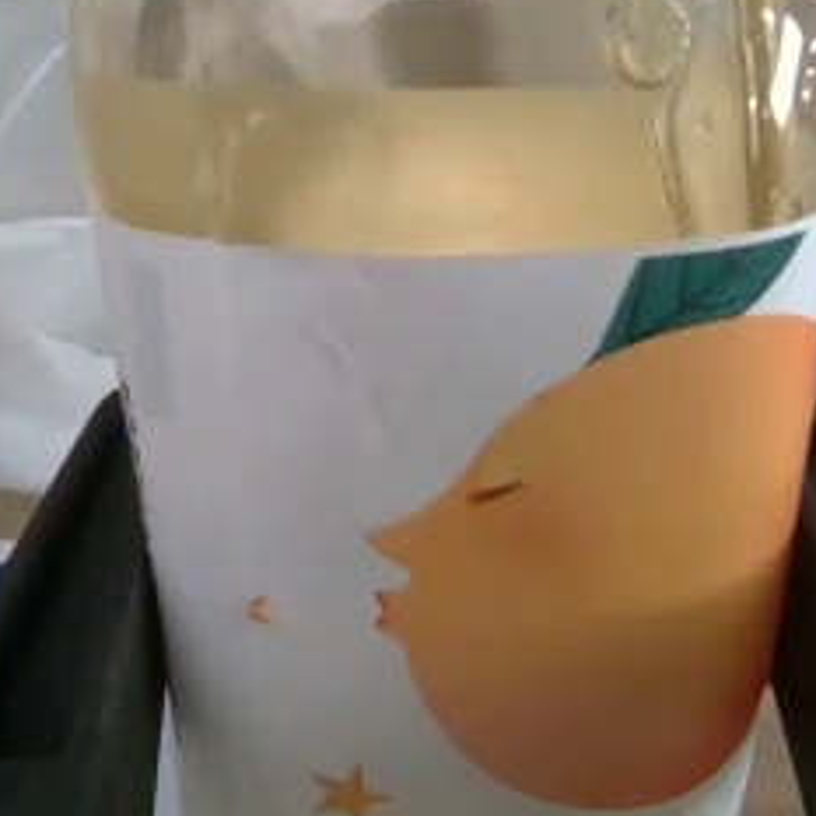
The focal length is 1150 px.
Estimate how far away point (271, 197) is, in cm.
7.5
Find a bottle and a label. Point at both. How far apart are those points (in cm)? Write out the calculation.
Bottle: at (467, 61), depth ≈ 7.2 cm
Label: at (474, 446), depth ≈ 7.9 cm
Gap in the image plane ≈ 2.4 cm
Depth gap = 7.9 − 7.2 = 0.7 cm
Distance = √(gap in the image plane² + depth gap²) = √(2.4² + 0.7²) = 2.5 cm
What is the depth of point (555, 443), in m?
0.079
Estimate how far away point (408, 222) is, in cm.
7.3
